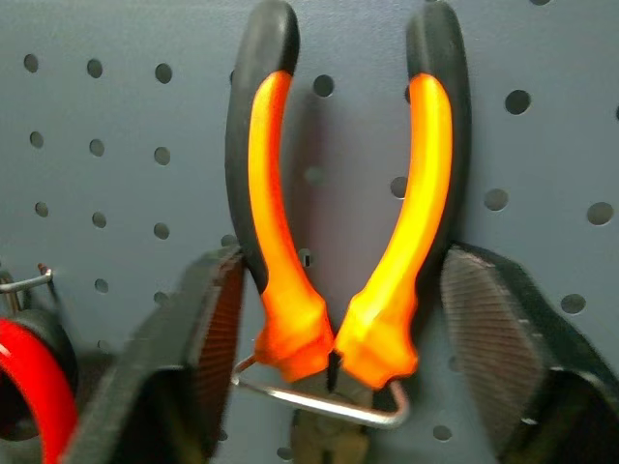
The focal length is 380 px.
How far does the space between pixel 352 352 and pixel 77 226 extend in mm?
111

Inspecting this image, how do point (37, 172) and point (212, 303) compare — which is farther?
point (37, 172)

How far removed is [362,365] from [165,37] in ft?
0.369

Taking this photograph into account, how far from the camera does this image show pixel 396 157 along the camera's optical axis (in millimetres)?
110

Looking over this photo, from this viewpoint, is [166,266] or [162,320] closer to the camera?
[162,320]

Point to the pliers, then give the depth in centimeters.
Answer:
(385, 272), 9.1 centimeters

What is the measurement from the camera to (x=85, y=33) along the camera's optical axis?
0.407ft

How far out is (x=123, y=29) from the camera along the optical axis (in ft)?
0.396

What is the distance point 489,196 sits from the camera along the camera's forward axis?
106mm

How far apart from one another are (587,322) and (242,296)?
10.0 centimetres

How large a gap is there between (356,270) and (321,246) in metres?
0.013

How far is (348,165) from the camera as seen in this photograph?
0.373ft

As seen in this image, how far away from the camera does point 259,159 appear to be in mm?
88

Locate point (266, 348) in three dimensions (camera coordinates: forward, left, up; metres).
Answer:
(0.097, 0.010, -0.030)

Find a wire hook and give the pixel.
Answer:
[325,405]

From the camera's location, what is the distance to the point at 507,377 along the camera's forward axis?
0.067 meters

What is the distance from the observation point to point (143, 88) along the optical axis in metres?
0.124

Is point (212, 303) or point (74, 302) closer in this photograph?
point (212, 303)

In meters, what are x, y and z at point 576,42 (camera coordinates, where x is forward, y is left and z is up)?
(0.096, -0.069, 0.048)
